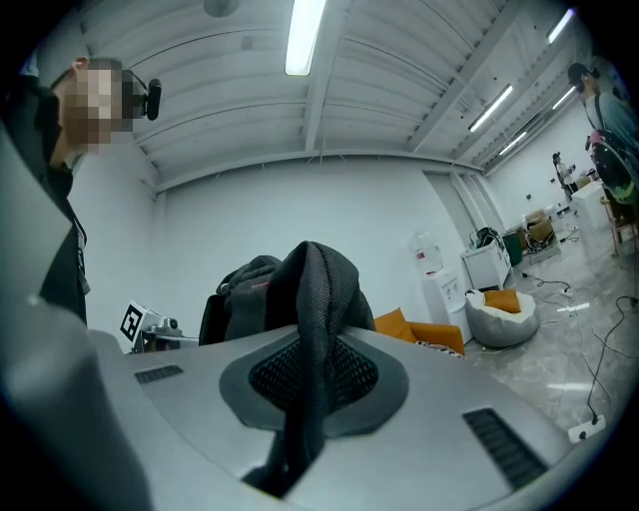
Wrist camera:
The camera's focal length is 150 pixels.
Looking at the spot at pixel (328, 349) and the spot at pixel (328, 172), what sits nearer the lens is the spot at pixel (328, 349).
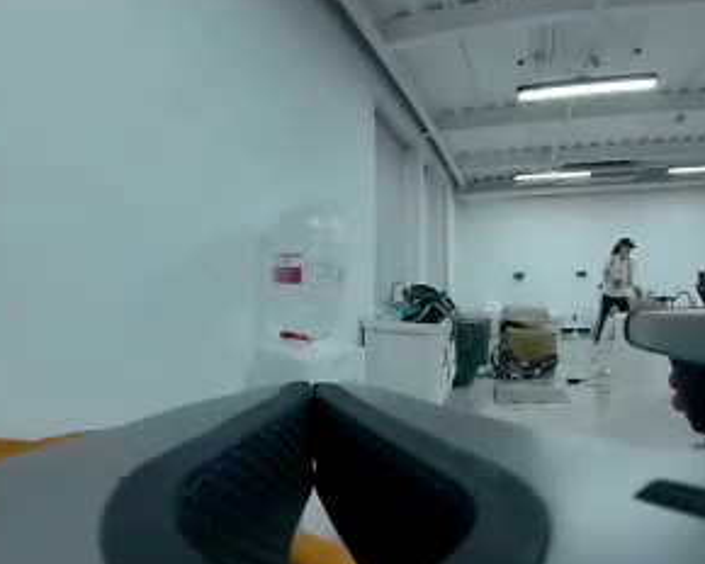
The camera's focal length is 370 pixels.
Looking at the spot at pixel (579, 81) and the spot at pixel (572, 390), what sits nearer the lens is the spot at pixel (579, 81).
